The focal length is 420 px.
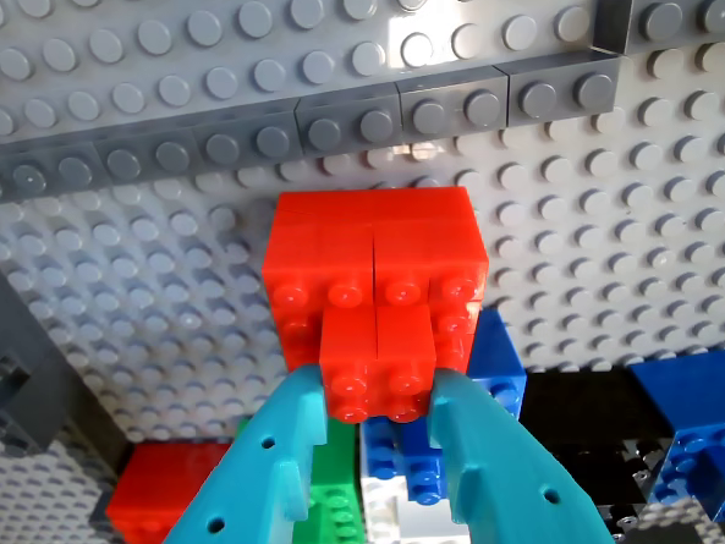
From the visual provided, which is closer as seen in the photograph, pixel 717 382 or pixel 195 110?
pixel 195 110

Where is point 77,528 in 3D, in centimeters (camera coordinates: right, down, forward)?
(-10.4, 9.4, 15.5)

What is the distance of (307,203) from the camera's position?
7.0 centimetres

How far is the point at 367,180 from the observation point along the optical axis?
7.9 cm

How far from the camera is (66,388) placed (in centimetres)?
10.2

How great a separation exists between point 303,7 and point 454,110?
1.04 inches

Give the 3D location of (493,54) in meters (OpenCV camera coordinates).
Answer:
(0.020, -0.034, 0.067)

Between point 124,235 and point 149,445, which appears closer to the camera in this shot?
point 124,235

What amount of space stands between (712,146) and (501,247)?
1.56 inches

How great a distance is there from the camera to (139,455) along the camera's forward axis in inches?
4.61

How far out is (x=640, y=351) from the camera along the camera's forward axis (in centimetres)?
10.6

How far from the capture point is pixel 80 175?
6.5 cm

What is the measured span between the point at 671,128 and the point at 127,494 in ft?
0.469

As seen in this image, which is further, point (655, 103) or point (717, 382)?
point (717, 382)

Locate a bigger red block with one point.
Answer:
(371,249)

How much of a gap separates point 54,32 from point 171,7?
1.9 centimetres

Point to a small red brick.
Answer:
(377, 363)

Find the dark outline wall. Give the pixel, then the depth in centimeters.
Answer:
(329, 121), 6.2 centimeters

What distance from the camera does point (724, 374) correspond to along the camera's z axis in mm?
99

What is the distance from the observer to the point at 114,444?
0.115 metres

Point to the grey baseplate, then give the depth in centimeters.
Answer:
[146, 48], 6.3 centimeters
